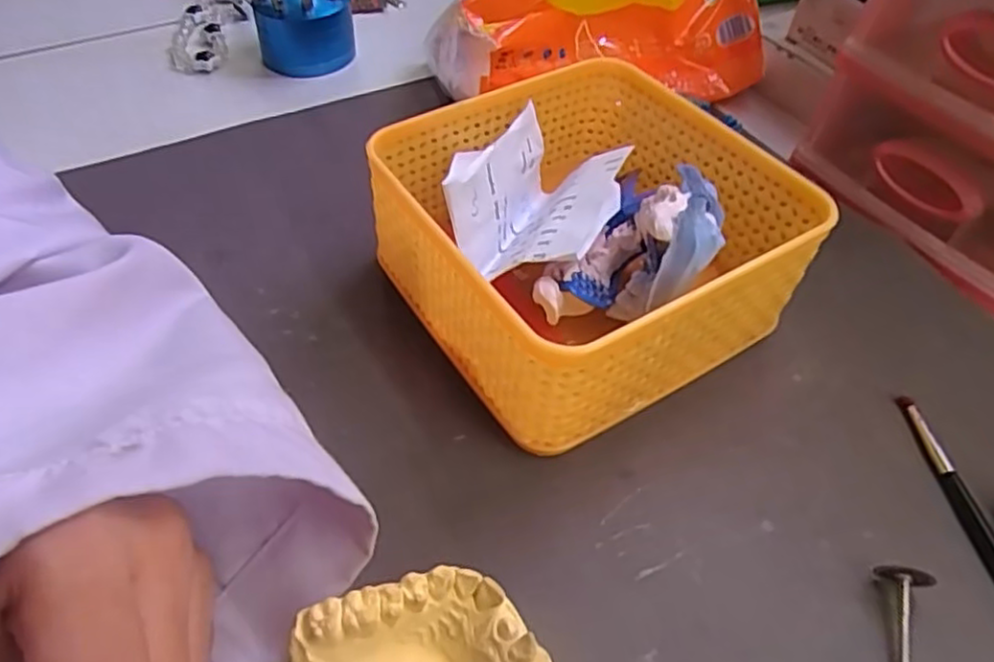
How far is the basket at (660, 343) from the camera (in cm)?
27.6
